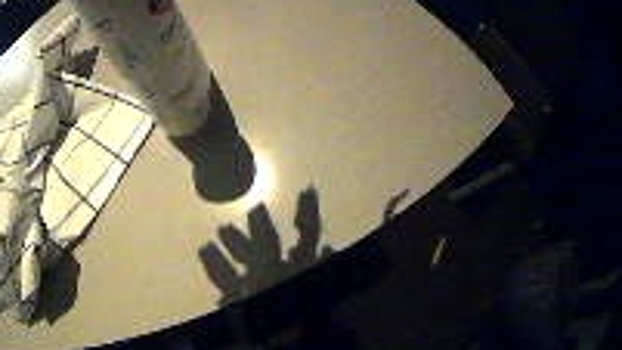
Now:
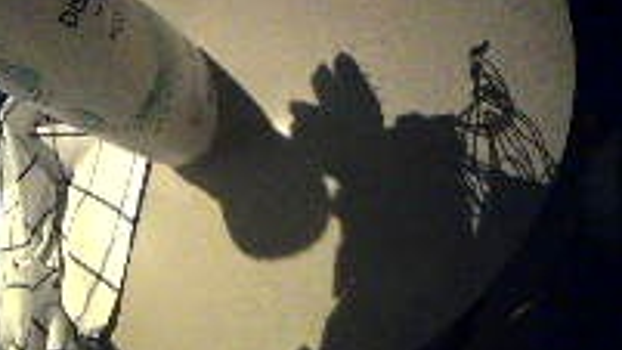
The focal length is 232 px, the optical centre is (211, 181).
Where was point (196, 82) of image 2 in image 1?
[204, 90]
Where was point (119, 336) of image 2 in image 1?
[82, 252]
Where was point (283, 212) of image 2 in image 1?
[229, 177]
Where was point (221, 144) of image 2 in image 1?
[204, 131]
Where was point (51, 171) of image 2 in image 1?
[60, 112]
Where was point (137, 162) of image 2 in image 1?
[143, 125]
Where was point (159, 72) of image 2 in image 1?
[190, 78]
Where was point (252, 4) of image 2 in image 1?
[253, 53]
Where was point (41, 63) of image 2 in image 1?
[142, 51]
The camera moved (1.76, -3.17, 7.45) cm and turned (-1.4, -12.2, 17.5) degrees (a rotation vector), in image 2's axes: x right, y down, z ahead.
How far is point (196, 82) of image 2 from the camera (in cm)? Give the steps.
Same point in image 1: (204, 90)
Lens distortion: small
Without the rotation = (204, 90) rotated by (1.4, 12.2, -17.5) degrees = (225, 82)
Parallax in x = 225 - 196 = 29 px
Pixels from centre = 225 - 211 = 14 px
Depth = (focal length * move right - pixels from centre * move ahead) / parallax = (232 * 1.76 - 14 * 7.45) / 29 = (408.32 - 104.3) / 29 = 304.02 / 29 = 10.5 cm
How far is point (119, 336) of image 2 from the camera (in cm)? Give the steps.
Same point in image 1: (82, 252)
Lens distortion: too large to triangulate
Estimated depth: about 15.3 cm
